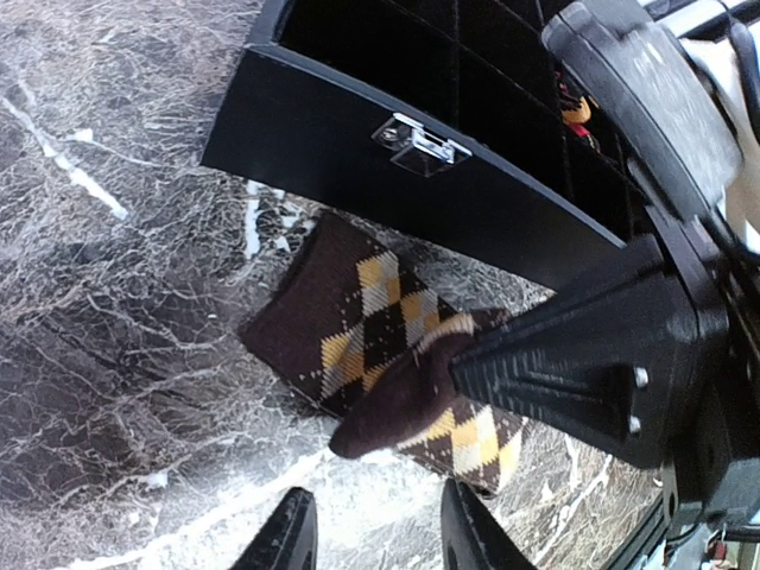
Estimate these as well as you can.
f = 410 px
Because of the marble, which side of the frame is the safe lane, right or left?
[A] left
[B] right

B

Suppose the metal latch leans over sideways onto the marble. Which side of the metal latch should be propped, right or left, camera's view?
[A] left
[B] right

A

